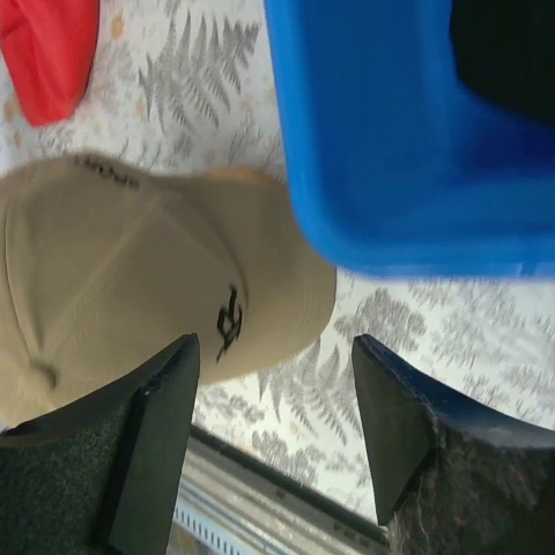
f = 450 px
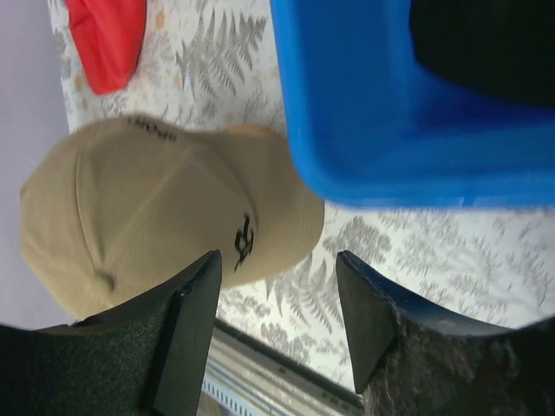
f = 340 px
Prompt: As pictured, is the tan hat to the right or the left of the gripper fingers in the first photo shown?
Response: left

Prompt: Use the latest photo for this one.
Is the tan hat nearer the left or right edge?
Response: left

